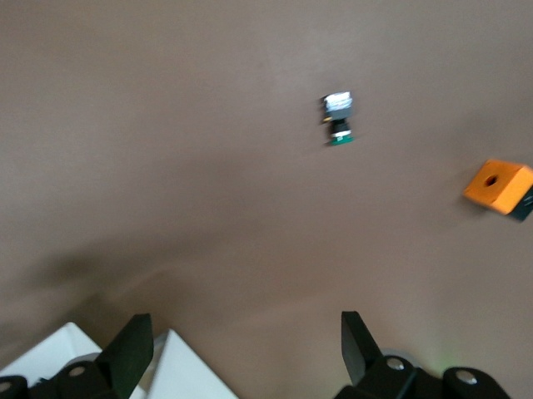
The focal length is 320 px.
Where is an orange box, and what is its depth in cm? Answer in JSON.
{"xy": [499, 185], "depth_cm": 51.1}
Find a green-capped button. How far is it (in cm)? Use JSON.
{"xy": [337, 120], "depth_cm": 50.8}
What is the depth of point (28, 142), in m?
0.504
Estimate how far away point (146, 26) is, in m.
0.472
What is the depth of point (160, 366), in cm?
50.5
